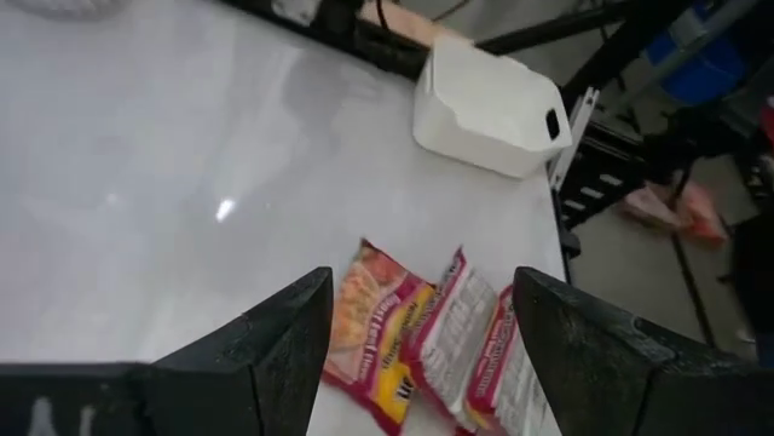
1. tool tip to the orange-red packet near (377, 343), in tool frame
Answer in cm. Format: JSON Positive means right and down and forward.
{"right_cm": -2.1, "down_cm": 15.1, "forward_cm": 17.5}
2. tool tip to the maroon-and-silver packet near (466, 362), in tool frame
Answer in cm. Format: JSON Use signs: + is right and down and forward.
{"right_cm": 5.3, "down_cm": 16.9, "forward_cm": 17.3}
